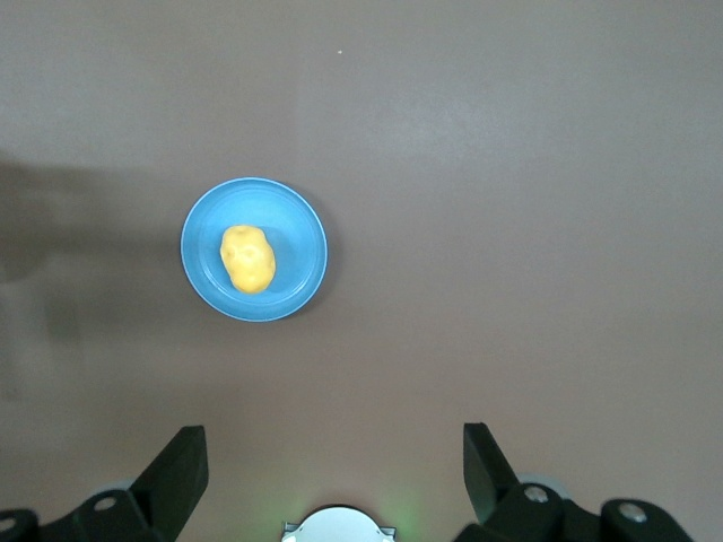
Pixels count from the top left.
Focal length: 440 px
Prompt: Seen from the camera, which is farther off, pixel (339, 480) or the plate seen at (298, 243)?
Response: Pixel (339, 480).

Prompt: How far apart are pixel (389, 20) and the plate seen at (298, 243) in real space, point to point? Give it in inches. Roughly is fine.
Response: 12 in.

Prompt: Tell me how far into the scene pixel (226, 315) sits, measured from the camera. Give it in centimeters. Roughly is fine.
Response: 63 cm.

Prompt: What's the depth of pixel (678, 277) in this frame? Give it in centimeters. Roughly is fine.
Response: 63 cm.

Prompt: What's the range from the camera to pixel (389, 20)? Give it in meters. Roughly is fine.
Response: 0.55 m.

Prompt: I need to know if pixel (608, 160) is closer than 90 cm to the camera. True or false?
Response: True.

